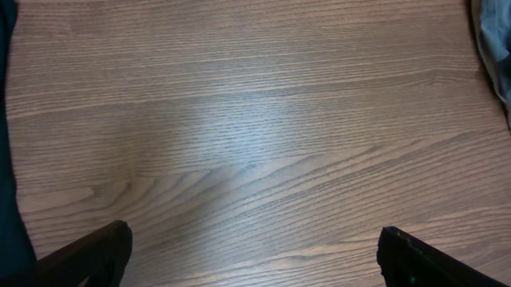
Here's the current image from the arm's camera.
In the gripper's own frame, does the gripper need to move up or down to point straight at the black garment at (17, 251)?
It's down.
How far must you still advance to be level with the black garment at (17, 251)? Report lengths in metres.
I'd say 0.117 m.
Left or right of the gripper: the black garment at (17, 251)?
Left, I think.
